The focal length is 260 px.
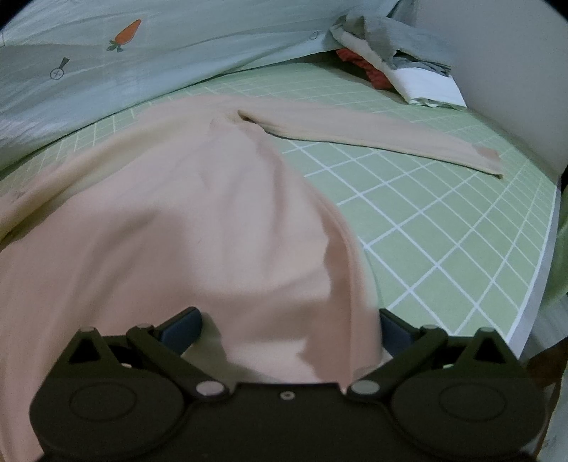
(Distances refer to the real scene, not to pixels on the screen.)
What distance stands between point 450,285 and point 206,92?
1.579 ft

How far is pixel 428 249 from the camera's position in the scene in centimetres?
19.8

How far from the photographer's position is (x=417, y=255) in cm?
19.4

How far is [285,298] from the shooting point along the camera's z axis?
0.479 ft

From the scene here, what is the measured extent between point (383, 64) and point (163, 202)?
50.5 centimetres

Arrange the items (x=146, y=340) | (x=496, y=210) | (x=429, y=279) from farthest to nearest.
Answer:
(x=496, y=210)
(x=429, y=279)
(x=146, y=340)

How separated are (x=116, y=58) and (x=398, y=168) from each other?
0.483m

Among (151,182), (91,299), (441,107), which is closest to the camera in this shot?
(91,299)

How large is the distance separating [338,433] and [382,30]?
1.999 feet

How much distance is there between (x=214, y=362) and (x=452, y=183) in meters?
0.299

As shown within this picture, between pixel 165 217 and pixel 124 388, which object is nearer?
pixel 124 388

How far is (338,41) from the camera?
1.749 feet

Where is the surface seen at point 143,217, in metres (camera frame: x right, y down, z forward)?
(-0.112, -0.021, 0.179)

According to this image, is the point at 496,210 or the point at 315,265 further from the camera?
the point at 496,210

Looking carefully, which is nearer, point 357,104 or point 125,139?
point 125,139

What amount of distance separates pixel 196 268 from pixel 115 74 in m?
0.438

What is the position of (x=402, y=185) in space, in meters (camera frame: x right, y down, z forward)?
(0.115, -0.061, 0.250)

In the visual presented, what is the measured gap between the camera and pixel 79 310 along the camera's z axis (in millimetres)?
129

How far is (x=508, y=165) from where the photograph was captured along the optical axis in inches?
12.99

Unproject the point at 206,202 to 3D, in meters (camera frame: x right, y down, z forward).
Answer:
(-0.063, -0.032, 0.191)

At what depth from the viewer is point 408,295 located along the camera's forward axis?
17.1 cm

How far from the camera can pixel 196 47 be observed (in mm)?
379

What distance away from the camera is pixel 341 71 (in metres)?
0.552
